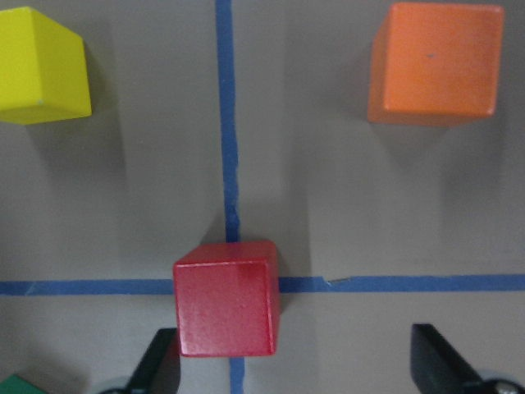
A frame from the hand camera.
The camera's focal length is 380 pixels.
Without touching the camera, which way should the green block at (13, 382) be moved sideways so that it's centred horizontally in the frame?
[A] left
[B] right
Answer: [B] right
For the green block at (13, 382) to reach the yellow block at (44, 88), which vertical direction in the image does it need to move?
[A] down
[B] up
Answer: [B] up
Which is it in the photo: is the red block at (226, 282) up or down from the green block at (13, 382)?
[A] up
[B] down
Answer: [A] up
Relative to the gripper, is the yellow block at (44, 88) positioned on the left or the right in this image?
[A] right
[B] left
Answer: [B] left
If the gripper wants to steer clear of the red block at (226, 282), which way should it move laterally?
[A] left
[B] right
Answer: [B] right
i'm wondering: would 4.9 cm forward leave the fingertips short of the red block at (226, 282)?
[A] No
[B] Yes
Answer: [A] No
